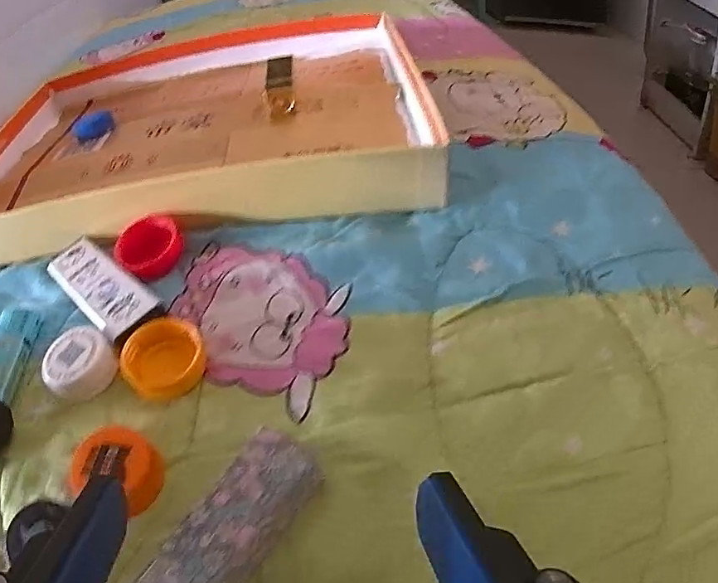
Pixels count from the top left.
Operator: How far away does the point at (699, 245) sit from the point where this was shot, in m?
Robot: About 0.984 m.
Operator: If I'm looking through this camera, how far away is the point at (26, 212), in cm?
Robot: About 21.1 cm.
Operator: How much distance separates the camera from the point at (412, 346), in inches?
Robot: About 7.1 in.
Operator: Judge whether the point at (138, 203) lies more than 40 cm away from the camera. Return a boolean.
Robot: False
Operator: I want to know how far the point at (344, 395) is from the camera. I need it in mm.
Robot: About 167 mm.
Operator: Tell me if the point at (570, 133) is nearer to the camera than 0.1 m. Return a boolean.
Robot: False
